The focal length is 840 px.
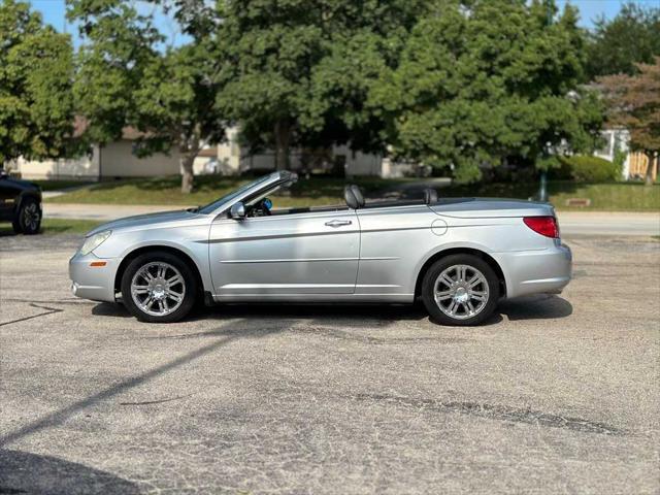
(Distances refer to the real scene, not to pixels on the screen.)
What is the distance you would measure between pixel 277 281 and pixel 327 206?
3.41ft

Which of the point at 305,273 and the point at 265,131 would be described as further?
the point at 265,131

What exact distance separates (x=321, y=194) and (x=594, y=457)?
105 ft

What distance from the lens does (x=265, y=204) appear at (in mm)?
8844

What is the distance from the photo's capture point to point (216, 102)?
32.8 metres

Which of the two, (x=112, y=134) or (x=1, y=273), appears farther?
(x=112, y=134)

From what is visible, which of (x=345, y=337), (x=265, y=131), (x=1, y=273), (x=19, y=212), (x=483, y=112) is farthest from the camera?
(x=265, y=131)

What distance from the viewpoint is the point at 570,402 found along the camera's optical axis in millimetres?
5695

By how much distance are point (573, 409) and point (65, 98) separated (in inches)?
1242

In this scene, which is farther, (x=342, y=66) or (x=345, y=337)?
(x=342, y=66)

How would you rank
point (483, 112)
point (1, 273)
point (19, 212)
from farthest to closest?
point (483, 112), point (19, 212), point (1, 273)

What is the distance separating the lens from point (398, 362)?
6.76 meters

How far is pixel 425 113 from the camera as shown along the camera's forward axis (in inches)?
1238

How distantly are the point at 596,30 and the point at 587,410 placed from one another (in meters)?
48.5

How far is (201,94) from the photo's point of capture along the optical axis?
3491 centimetres

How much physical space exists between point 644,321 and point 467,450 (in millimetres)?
4417

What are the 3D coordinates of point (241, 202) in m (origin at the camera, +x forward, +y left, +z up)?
(8.36, 0.88, 0.45)

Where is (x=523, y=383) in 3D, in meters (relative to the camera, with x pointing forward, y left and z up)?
(6.16, -1.42, -1.00)

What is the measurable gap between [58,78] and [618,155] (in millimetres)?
28610

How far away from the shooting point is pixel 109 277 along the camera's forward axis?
8.40 meters

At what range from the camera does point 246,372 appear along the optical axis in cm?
646

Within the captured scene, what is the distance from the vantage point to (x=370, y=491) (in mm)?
4211

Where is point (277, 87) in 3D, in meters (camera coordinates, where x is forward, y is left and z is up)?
(30.47, 1.90, 5.84)
